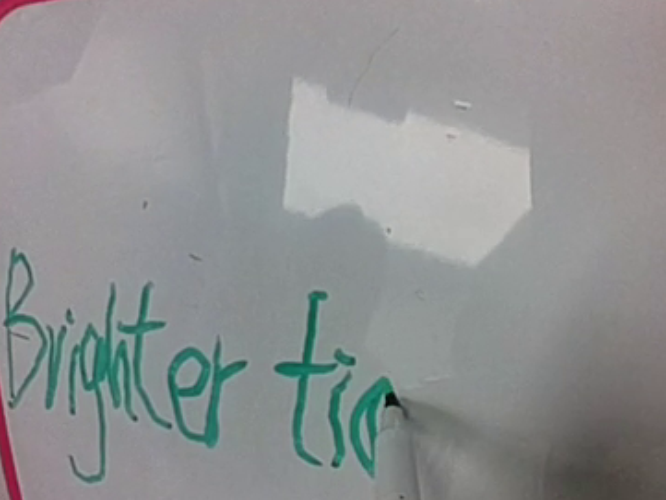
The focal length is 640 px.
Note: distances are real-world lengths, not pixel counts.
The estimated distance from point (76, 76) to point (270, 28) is 2.2 inches.
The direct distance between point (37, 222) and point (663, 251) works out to 6.0 inches.
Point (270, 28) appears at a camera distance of 5.1 inches.
